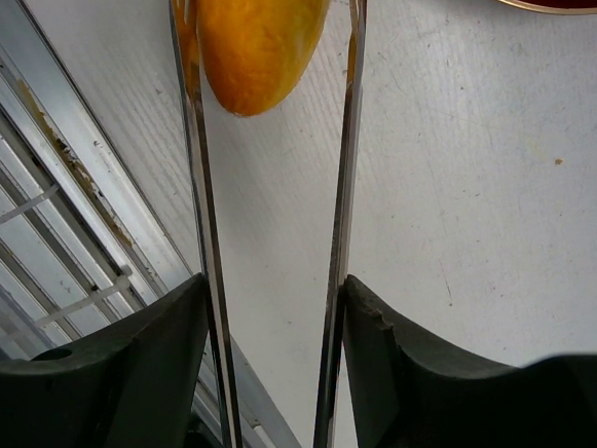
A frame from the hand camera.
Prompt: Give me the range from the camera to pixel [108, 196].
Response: About 23.9 centimetres.

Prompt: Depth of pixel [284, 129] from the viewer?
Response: About 23.5 centimetres.

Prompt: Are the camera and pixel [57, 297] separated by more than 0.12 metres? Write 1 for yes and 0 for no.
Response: 1

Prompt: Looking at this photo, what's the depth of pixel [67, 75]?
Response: About 21.2 centimetres.

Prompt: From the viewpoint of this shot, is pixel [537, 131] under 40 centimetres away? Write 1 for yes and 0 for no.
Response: 1

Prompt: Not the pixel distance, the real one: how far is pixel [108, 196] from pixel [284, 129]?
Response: About 11.2 centimetres.

